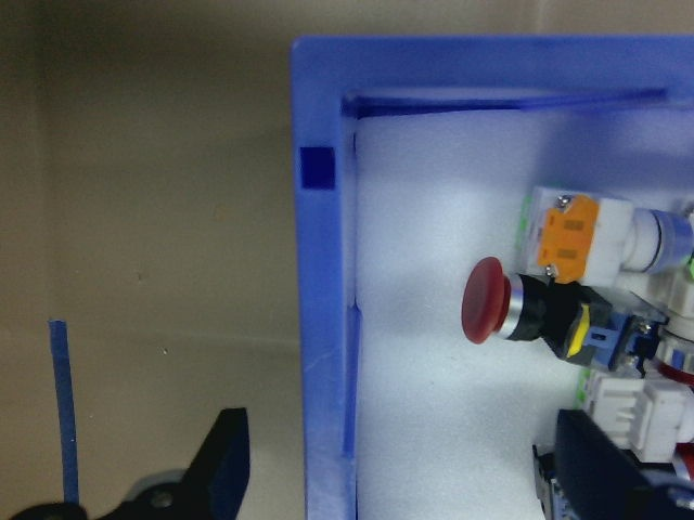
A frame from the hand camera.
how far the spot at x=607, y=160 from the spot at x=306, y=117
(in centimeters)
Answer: 17.0 centimeters
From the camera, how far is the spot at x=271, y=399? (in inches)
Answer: 11.5 inches
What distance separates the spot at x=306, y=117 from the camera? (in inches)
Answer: 4.6 inches
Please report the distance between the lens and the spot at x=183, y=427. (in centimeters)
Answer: 29.9 centimeters
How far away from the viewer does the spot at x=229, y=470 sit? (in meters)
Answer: 0.123 meters
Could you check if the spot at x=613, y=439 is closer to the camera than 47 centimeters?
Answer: yes
